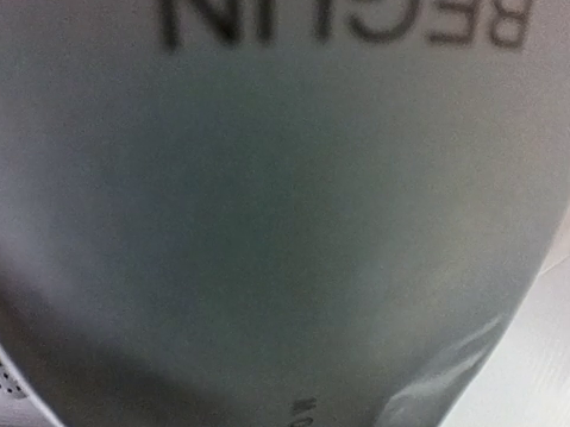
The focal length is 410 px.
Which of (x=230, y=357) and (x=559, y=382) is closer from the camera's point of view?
(x=230, y=357)

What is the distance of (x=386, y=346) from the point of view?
0.069m

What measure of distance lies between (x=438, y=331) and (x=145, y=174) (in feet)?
0.192

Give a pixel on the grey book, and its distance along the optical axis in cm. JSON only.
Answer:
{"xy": [271, 236], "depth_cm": 5.6}

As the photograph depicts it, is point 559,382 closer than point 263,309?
No

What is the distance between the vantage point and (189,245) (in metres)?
0.054

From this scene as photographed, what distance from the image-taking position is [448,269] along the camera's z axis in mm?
65

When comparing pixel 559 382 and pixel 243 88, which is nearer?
pixel 243 88

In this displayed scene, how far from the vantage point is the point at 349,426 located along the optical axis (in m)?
0.075

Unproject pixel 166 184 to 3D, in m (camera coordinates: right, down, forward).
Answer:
(-0.015, -0.004, 0.050)

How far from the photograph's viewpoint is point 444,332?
0.238 ft

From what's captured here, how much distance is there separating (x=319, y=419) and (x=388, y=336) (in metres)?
0.022

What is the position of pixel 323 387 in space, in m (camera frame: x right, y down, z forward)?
(0.007, 0.031, 0.069)

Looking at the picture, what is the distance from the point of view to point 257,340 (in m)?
0.062

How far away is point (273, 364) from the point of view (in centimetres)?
6.5

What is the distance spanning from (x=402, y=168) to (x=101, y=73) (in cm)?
4.2

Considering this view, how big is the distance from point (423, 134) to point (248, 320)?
0.037 meters

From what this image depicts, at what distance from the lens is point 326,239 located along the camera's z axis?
0.190ft
